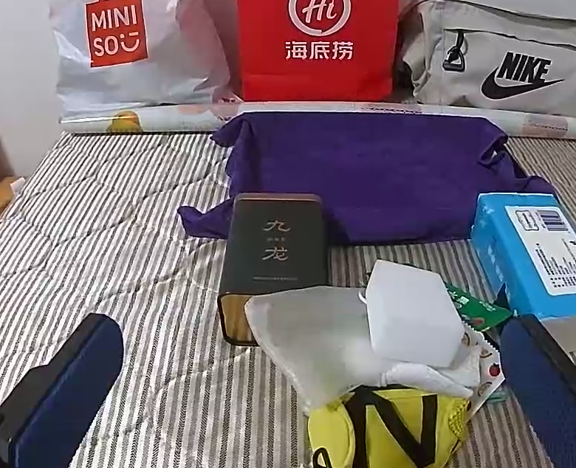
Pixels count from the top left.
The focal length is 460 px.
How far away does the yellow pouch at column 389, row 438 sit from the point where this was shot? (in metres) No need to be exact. 0.27
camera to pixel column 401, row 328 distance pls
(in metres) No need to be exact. 0.25
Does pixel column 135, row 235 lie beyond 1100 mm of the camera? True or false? false
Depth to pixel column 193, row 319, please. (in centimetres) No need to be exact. 37
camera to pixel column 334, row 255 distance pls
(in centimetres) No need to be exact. 43
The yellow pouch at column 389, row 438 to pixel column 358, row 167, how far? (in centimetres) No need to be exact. 34
